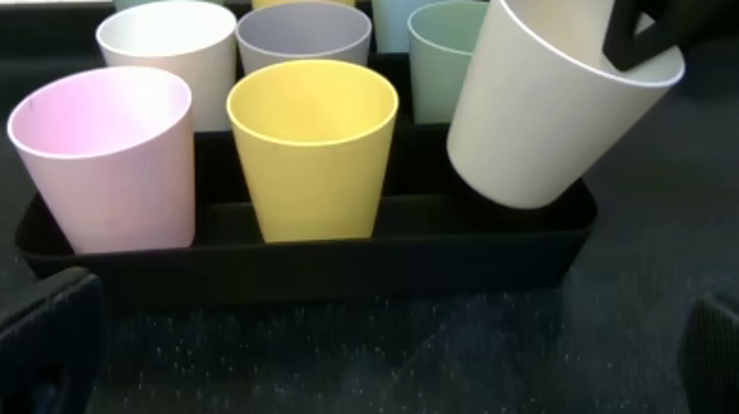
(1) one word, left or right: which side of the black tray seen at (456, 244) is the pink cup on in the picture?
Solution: left
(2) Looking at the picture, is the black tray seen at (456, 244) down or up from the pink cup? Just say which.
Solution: down
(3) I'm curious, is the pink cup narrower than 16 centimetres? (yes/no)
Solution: yes
